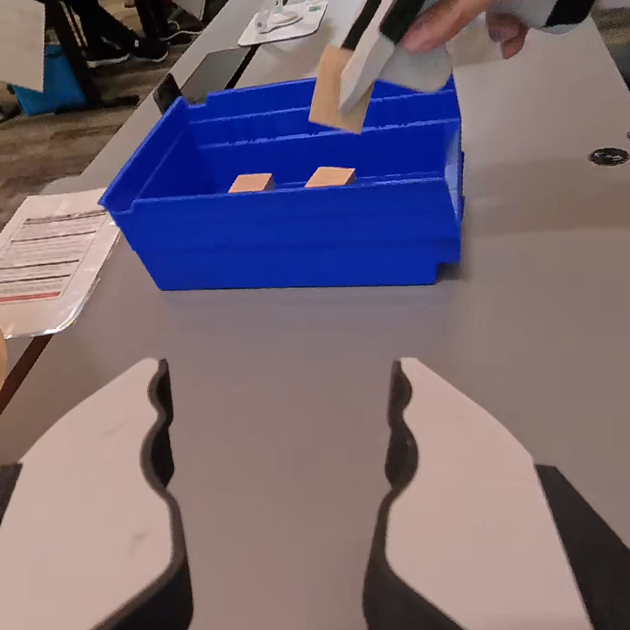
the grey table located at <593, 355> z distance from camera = 36.8 centimeters
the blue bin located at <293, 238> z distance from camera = 43.1 centimeters
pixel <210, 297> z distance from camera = 48.7 centimeters
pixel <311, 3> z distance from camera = 125.8 centimeters
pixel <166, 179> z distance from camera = 54.2 centimeters
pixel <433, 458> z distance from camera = 8.9 centimeters
